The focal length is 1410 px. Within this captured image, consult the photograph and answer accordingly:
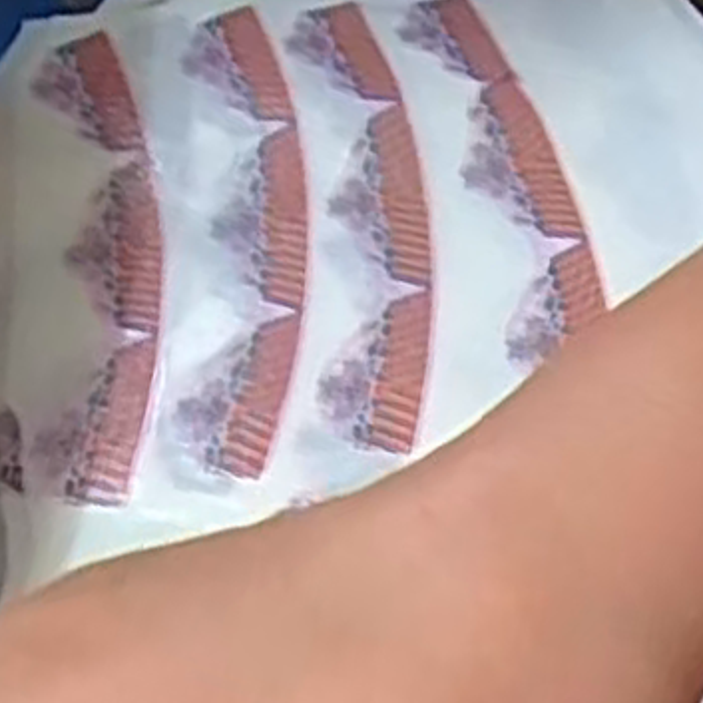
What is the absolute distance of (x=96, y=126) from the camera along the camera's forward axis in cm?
54.0

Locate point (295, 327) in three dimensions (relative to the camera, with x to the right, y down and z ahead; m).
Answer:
(-0.019, -0.008, 0.479)

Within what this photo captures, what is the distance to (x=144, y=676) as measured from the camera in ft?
0.52

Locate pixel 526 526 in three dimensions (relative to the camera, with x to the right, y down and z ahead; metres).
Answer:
(0.021, 0.021, 0.172)

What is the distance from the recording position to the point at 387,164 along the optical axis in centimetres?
51.5

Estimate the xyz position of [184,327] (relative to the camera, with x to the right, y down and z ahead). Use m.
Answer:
(-0.056, -0.008, 0.483)

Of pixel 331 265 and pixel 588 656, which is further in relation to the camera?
pixel 331 265

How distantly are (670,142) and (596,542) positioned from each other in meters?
0.36

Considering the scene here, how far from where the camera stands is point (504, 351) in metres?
0.47

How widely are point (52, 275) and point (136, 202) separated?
40 mm

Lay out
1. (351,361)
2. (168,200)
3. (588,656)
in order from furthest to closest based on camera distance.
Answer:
1. (168,200)
2. (351,361)
3. (588,656)

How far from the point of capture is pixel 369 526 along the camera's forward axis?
0.18 metres

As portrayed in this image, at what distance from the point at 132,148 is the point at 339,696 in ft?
1.32

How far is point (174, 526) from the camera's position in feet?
1.44

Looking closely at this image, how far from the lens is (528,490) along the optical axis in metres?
0.18

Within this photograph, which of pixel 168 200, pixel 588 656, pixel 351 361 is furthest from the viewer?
pixel 168 200

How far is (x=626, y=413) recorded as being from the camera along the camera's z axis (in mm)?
192

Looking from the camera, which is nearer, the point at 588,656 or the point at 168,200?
the point at 588,656

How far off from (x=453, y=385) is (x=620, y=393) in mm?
259

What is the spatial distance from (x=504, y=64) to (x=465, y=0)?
44mm

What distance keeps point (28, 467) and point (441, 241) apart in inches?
6.18

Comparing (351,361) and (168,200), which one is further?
(168,200)

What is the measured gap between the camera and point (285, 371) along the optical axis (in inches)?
18.44
